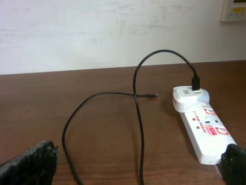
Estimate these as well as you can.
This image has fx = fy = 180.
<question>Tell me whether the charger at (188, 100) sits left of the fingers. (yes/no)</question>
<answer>No</answer>
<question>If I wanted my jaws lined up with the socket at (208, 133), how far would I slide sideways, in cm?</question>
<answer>Right: 11.3 centimetres</answer>
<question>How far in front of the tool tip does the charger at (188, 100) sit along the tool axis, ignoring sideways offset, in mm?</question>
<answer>232 millimetres</answer>
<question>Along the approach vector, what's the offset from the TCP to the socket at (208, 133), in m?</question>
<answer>0.169 metres</answer>
